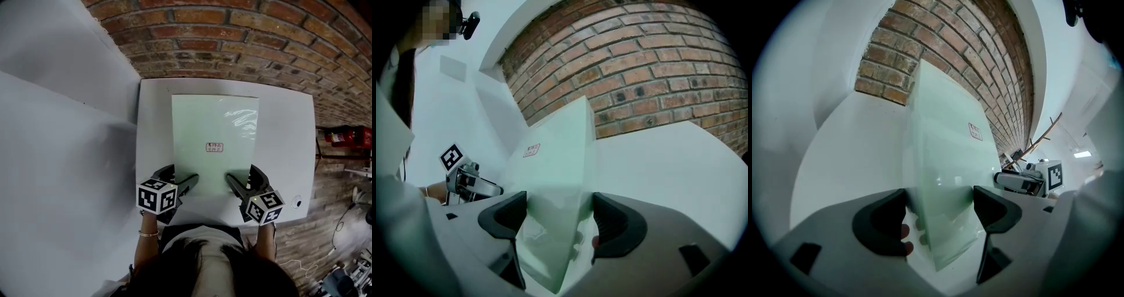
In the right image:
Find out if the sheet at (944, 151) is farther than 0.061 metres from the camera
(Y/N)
Y

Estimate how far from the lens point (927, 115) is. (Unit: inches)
3.4

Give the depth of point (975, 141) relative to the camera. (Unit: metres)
0.121

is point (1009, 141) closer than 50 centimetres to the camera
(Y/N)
N

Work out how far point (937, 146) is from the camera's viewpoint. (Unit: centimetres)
8.5

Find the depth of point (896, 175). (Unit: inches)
6.4

